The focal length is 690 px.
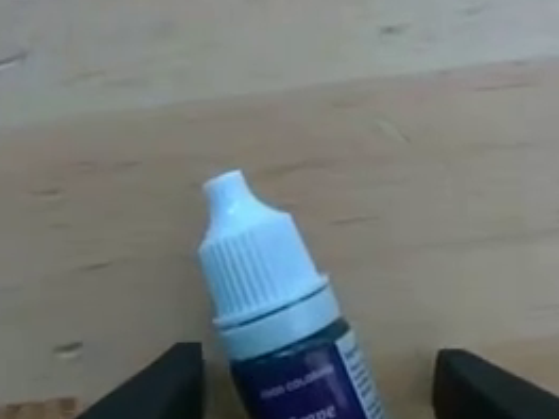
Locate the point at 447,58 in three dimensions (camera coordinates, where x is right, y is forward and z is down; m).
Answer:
(0.026, 0.108, -0.023)

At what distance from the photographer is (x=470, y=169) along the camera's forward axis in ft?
0.352

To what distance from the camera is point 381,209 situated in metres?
0.107

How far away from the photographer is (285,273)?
92mm

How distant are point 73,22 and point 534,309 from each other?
0.274 ft

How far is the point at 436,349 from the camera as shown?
0.350 ft

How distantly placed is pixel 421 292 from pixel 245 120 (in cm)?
3.8

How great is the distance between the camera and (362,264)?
107 millimetres

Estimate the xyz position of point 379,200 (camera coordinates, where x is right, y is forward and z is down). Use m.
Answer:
(0.015, 0.107, -0.001)

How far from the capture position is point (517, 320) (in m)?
0.107

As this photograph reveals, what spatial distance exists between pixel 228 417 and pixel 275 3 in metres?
0.064

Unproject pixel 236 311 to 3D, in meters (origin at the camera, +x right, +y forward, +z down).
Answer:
(-0.006, 0.092, 0.014)

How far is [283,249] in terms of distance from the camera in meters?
0.093

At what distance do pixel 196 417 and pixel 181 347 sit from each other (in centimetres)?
1.3

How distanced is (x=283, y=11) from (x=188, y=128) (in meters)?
0.023

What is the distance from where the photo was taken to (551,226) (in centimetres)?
10.8

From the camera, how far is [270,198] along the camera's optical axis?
10.6 cm

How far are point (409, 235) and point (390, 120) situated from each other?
0.058 feet
